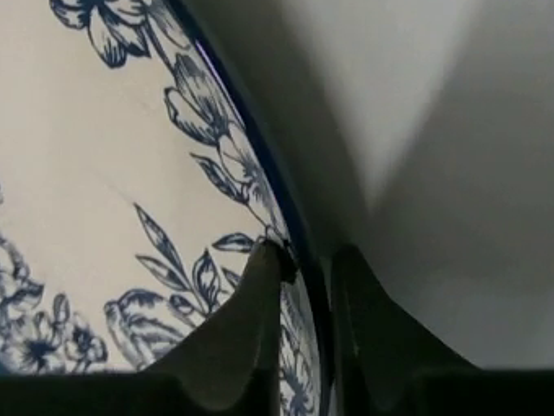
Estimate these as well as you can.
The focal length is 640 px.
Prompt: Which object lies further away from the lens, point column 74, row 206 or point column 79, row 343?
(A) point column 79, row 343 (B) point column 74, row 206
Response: (A)

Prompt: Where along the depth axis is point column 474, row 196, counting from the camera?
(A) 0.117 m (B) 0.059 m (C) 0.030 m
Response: (A)

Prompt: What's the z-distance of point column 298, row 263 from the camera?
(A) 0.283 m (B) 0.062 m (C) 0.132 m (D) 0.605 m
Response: (C)

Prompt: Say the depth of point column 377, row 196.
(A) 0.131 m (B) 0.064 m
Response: (A)

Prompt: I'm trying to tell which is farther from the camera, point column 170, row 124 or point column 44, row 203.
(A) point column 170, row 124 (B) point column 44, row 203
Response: (B)

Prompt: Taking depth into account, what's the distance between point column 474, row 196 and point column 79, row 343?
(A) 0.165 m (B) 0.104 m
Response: (A)

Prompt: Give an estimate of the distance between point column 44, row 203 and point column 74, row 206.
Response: 0.016 m

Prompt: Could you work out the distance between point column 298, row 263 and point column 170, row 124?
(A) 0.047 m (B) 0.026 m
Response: (A)

